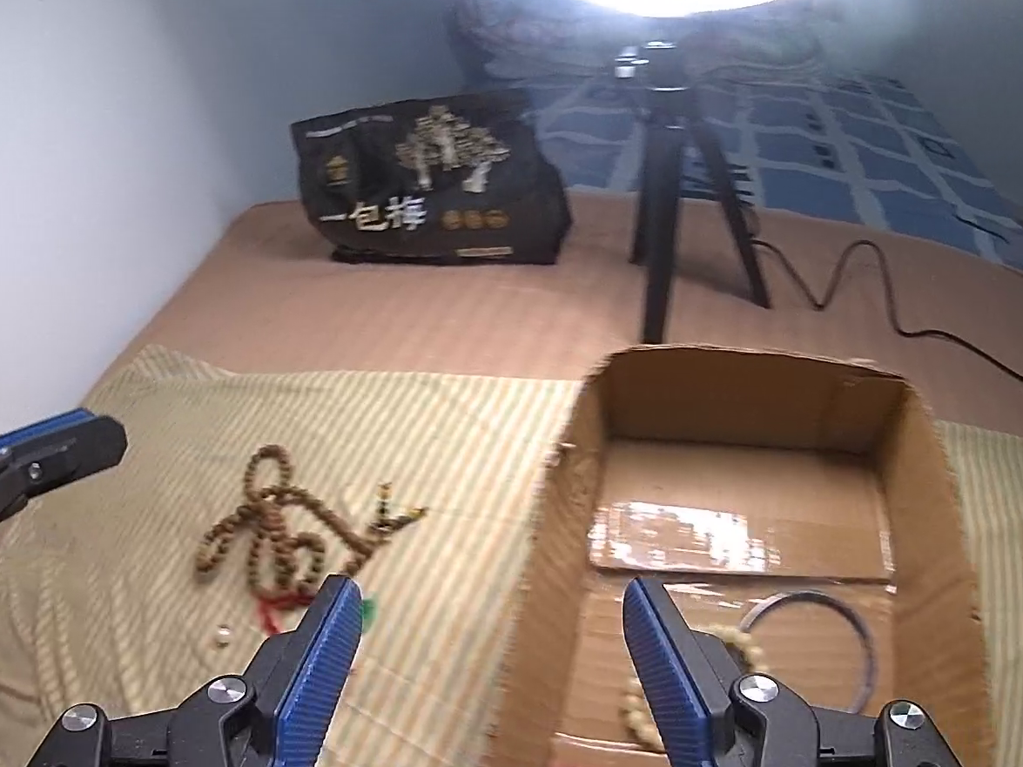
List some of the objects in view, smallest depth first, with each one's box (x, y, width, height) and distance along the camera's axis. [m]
1. black tripod: [616, 41, 155, 303], 0.245 m
2. brown bead necklace: [194, 445, 233, 164], 0.276 m
3. black plastic bag: [292, 90, 279, 175], 0.385 m

